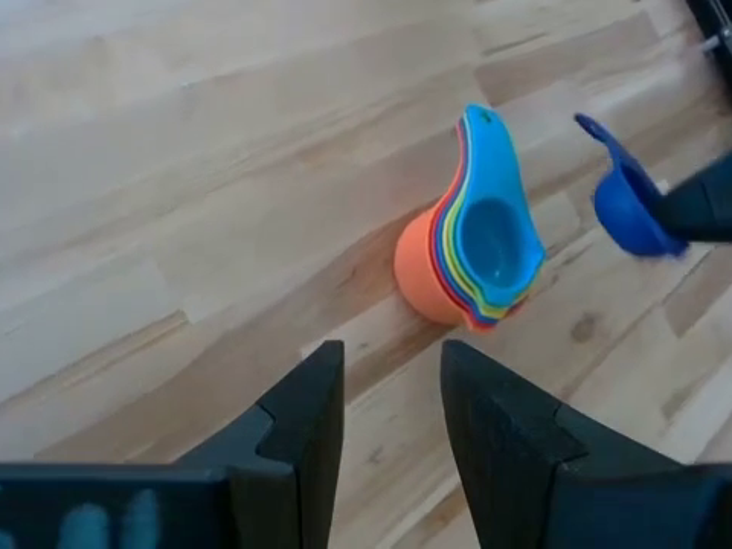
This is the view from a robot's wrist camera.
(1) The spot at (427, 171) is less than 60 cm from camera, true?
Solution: Yes
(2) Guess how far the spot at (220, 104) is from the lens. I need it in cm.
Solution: 31.2
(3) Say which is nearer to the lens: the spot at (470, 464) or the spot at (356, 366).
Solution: spot at (470, 464)
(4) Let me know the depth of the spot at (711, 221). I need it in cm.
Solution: 23.6
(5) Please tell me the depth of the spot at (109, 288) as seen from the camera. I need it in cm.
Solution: 26.3
